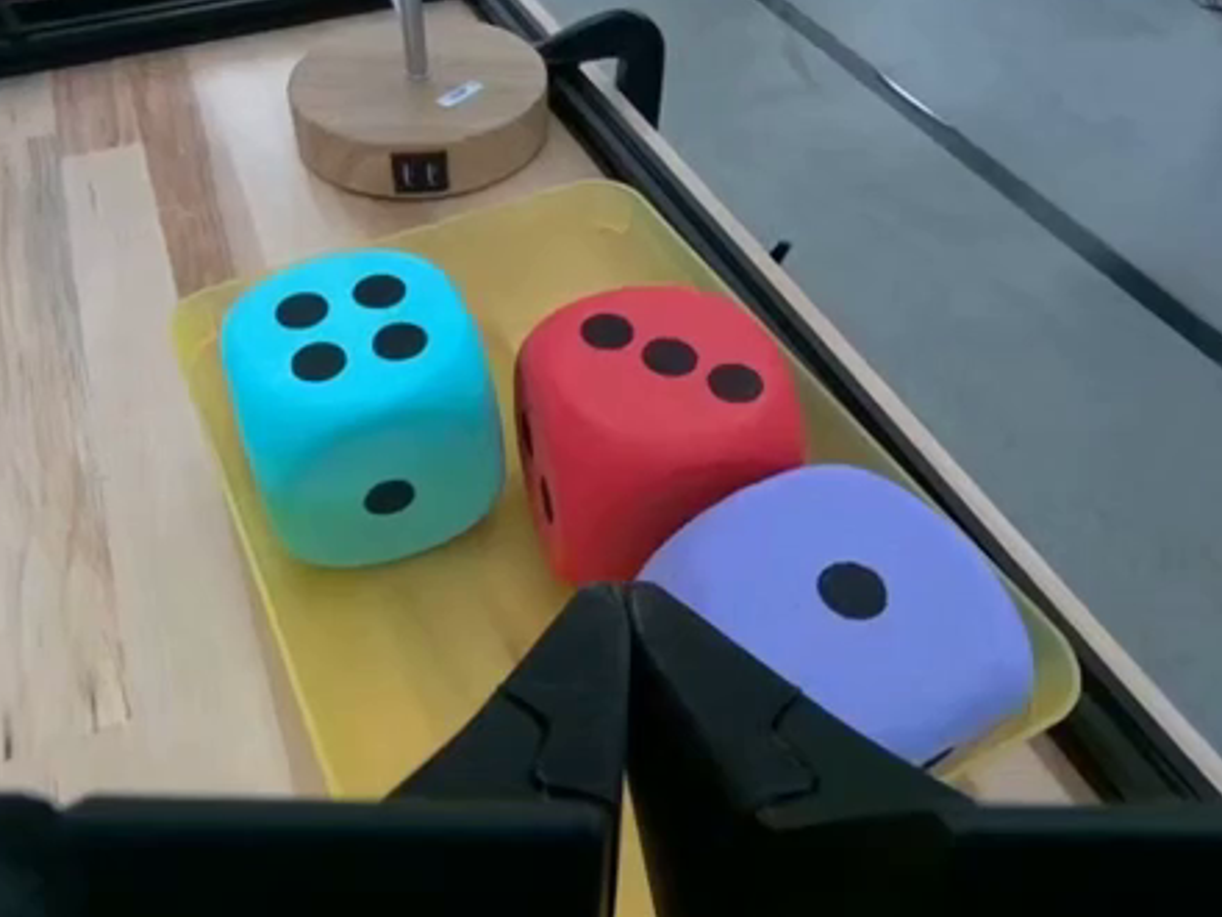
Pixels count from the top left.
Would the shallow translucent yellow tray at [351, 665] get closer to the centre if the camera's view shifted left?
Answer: yes
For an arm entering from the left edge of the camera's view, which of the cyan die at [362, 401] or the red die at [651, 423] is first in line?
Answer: the cyan die
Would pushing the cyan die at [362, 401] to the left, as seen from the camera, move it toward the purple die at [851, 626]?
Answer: no
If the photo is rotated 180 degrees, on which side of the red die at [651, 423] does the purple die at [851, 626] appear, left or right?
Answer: left
